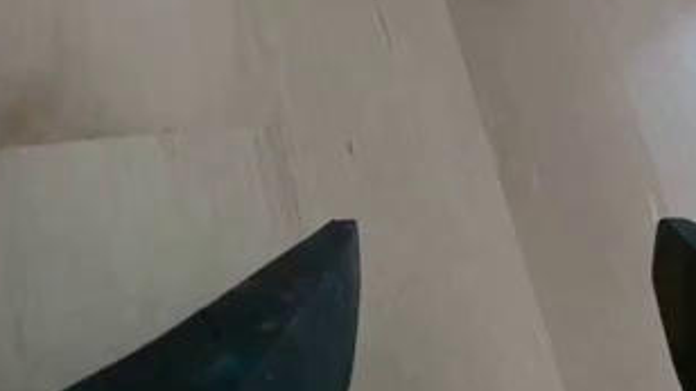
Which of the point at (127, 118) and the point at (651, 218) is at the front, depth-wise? The point at (127, 118) is closer to the camera.
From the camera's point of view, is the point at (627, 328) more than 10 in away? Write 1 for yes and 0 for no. 0
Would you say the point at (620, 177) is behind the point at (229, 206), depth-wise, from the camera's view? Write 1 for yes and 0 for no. 1
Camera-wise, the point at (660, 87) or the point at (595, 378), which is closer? Pretty sure it's the point at (595, 378).
